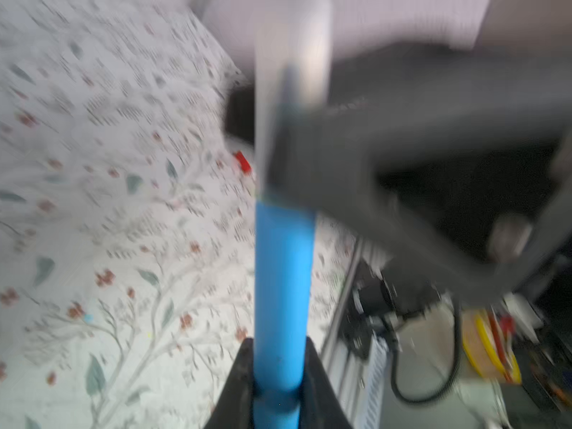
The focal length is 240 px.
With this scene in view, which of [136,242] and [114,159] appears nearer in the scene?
[136,242]

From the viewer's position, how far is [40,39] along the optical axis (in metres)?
0.330

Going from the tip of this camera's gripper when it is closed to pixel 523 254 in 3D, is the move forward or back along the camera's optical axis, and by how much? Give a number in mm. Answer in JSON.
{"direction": "back", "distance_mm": 32}

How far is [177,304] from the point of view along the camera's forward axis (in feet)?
0.930

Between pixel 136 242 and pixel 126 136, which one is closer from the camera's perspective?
pixel 136 242

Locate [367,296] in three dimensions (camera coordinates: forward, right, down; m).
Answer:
(0.458, 0.152, 0.144)

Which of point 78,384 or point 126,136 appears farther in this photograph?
point 126,136

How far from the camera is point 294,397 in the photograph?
73 mm

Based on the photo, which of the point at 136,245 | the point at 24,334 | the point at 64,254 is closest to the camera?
the point at 24,334

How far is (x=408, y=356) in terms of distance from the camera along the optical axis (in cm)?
50.8

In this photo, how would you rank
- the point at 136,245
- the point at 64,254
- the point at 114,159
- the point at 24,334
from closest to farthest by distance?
the point at 24,334 → the point at 64,254 → the point at 136,245 → the point at 114,159

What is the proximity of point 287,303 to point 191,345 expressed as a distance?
0.869ft

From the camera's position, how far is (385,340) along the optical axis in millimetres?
486

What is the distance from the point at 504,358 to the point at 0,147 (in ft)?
3.369

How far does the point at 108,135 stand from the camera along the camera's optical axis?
1.069 ft

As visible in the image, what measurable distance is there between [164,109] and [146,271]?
27.5cm

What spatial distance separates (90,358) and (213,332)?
0.119 meters

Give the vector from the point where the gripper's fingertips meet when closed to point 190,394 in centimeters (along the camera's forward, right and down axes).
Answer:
(15.6, -9.7, 12.7)

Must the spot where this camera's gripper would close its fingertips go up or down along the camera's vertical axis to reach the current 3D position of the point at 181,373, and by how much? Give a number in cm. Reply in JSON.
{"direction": "down", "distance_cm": 10.9}

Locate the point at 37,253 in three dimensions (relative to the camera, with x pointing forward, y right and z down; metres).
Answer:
(0.225, -0.241, 0.035)

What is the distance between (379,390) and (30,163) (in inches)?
22.61

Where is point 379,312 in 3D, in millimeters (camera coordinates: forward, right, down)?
(448, 171, 169)

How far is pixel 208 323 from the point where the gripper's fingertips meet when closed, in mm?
234

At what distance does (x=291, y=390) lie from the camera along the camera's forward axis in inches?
2.82

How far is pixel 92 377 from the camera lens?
212mm

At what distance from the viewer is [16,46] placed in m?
0.302

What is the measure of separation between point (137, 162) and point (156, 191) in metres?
0.049
